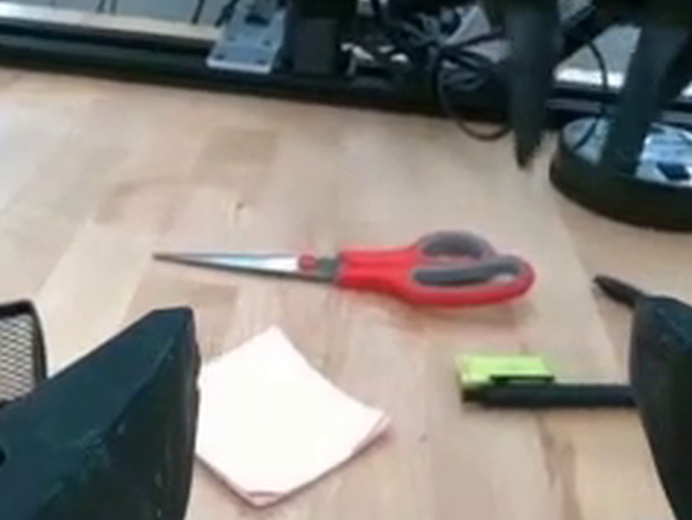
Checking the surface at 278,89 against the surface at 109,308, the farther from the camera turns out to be the surface at 278,89.
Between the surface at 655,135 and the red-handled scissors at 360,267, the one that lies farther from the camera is the surface at 655,135.
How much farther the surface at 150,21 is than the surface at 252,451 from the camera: 457 millimetres.
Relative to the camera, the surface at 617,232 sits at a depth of 585 millimetres.
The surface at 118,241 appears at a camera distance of 508 millimetres.
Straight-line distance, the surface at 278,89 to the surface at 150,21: 185 millimetres.
